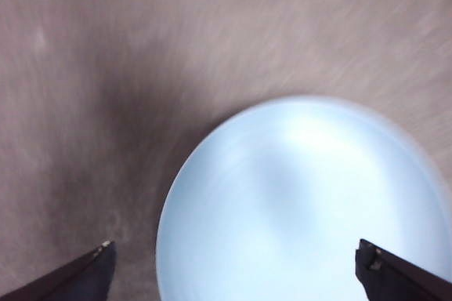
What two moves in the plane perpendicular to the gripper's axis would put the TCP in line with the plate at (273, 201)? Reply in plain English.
It's 2.6 centimeters to the right and 3.4 centimeters down.
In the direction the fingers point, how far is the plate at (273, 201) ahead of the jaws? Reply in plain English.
Close to 13.2 centimeters.
